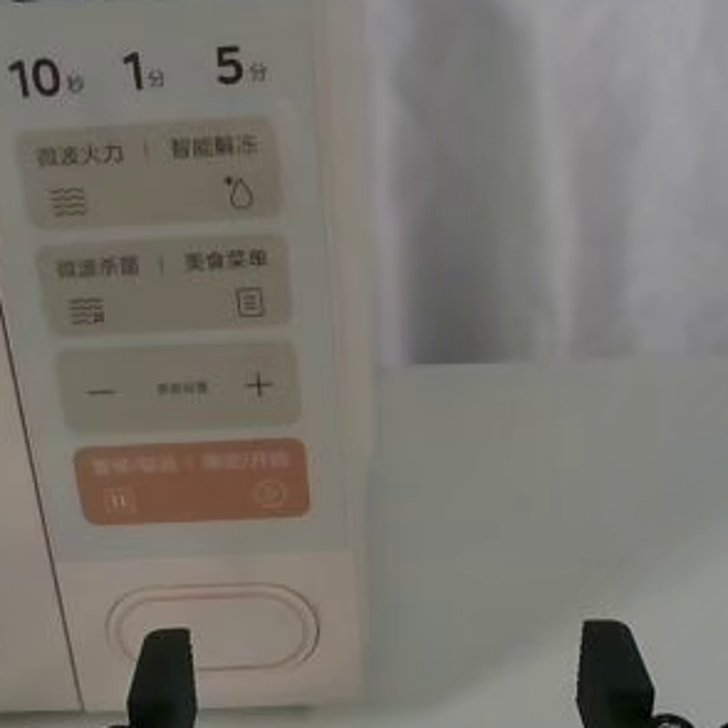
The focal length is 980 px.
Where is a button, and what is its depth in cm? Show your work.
Location: (209, 627)
Opposite edges: (107, 627), (315, 627)
Size in pixels = 315 - 107 = 208 px
Actual size ≈ 5.7 cm
Depth = focal length · actual size / size in pixels = 980 · 5.7 / 208 = 26.9 cm
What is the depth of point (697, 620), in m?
0.32
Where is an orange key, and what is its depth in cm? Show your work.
Location: (194, 479)
Opposite edges: (78, 488), (308, 477)
Size in pixels = √((308 - 78)² + (488 - 477)²) = 230 px
Actual size ≈ 5.9 cm
Depth = focal length · actual size / size in pixels = 980 · 5.9 / 230 = 25.1 cm
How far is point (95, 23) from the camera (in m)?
0.21
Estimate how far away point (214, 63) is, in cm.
21.0
